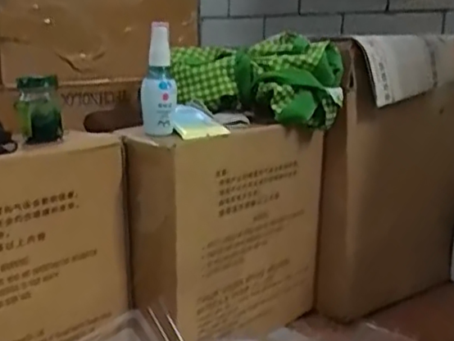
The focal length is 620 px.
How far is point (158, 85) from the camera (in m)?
0.657
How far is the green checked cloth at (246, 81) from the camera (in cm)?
78.4
